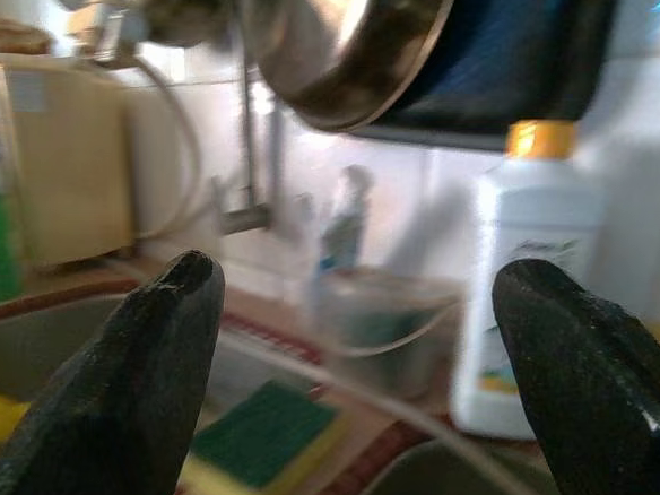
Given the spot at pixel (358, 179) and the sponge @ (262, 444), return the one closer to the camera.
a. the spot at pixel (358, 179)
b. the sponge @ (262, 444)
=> b.
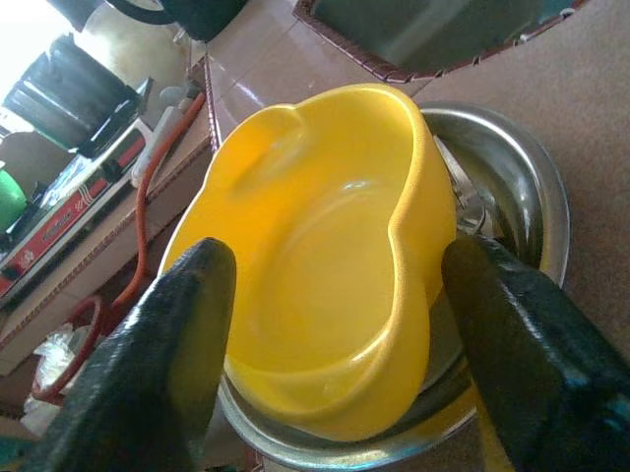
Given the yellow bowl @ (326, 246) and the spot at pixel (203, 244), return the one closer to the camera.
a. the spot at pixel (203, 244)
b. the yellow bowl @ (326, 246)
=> a.
